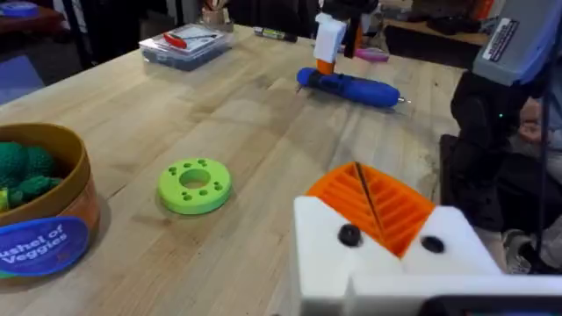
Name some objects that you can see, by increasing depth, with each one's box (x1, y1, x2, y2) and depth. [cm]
- brown veggie bucket: [0, 123, 99, 284], 25.8 cm
- green toy vegetable: [0, 142, 61, 212], 29.4 cm
- green ring: [158, 158, 231, 215], 40.5 cm
- blue screwdriver: [297, 68, 409, 108], 60.0 cm
- red tool: [163, 32, 187, 49], 70.5 cm
- clear plastic box: [140, 24, 234, 71], 73.1 cm
- pink object: [355, 48, 389, 63], 83.8 cm
- black marker: [254, 27, 298, 43], 93.4 cm

